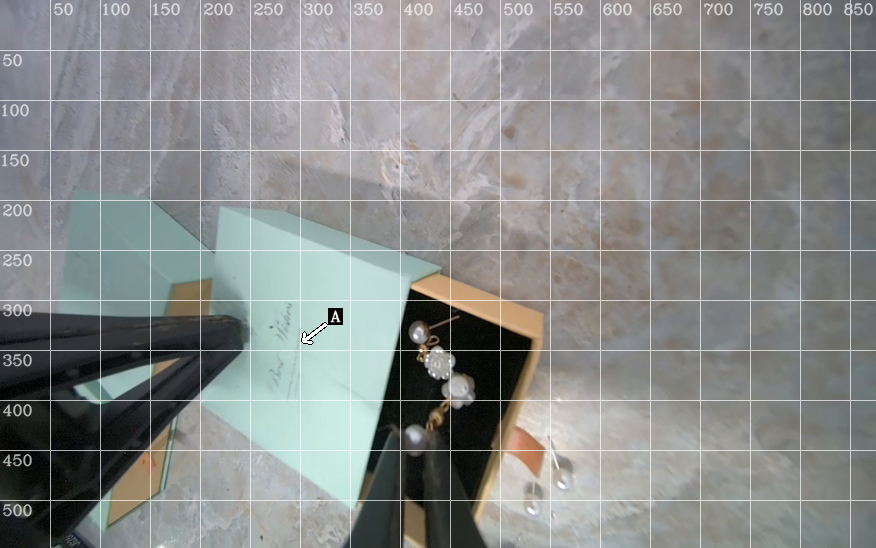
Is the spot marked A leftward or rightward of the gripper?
Left.
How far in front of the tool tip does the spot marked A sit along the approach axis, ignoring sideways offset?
36 mm.
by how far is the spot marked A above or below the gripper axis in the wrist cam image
Up by 10 mm.
